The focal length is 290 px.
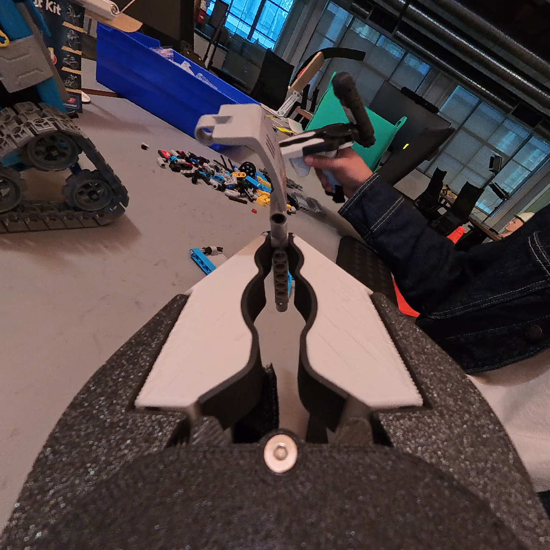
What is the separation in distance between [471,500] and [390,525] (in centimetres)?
1.4

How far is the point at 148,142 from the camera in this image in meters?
0.461

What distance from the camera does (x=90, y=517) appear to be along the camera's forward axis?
0.046 m

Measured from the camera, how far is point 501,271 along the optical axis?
13.77 inches

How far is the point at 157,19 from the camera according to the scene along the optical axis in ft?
1.507

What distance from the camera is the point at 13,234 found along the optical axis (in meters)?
0.216

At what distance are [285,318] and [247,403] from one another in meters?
0.218

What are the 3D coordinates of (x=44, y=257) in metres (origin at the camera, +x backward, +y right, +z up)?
(-0.214, -0.165, 0.013)

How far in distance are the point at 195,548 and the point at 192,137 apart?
0.644m

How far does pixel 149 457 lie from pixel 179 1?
673 mm

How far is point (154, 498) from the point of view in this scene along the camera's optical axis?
0.048 m

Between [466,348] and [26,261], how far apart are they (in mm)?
447

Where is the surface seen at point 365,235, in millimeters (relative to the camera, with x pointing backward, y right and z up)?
(-525, 167, 75)

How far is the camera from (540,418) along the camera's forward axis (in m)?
0.259

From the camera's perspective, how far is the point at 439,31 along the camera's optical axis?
14.252 feet

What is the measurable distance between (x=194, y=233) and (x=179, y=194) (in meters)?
0.087

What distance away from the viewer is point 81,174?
0.787 ft

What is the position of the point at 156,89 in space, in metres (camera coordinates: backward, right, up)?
(-0.546, -0.222, 0.353)
